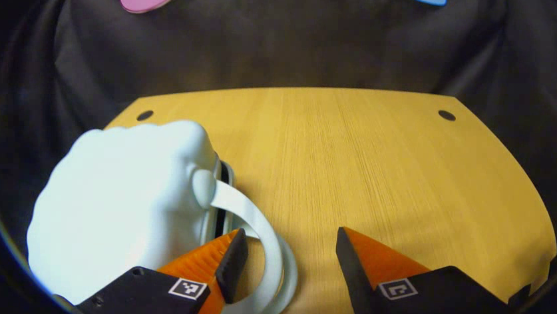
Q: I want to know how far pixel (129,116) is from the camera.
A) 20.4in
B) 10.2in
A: A
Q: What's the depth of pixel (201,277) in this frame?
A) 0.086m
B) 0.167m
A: A
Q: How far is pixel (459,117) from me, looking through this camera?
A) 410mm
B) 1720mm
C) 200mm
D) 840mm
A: A
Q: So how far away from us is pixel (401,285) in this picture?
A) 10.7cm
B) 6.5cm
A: B
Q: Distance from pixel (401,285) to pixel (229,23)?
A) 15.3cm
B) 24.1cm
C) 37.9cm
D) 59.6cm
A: D
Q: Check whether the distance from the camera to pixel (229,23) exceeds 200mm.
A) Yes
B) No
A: A
